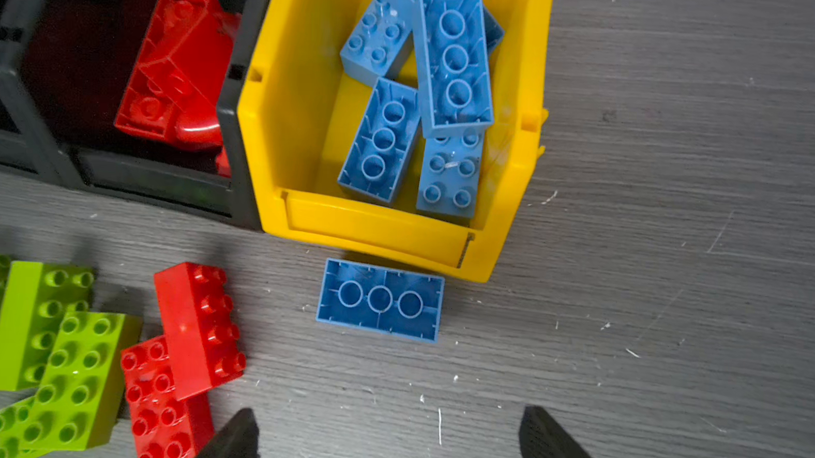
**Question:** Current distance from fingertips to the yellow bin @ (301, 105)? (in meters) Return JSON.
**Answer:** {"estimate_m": 0.145}

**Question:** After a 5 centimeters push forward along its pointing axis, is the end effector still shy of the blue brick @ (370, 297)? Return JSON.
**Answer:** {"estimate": true}

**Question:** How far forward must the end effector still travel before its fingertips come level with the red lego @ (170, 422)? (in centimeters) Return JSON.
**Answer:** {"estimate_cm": 6.1}

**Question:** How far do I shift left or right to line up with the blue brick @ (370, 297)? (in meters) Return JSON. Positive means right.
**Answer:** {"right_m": -0.010}

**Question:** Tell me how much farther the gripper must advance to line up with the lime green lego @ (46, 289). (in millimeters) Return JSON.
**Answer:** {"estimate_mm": 101}

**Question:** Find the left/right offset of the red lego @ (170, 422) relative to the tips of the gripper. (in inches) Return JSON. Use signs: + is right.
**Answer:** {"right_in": -4.6}

